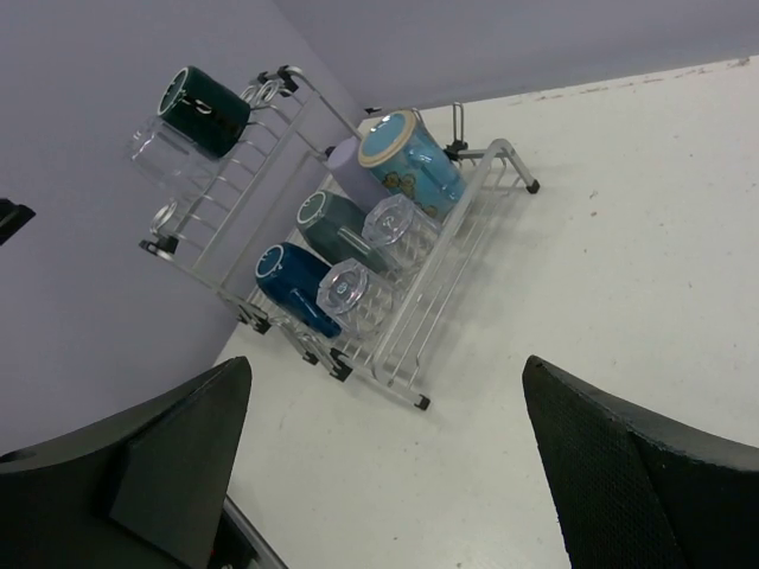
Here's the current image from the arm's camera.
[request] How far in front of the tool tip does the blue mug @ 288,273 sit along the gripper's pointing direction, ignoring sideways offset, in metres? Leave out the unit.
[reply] 0.282
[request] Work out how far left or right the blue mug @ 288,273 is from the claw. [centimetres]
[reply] left 11.5
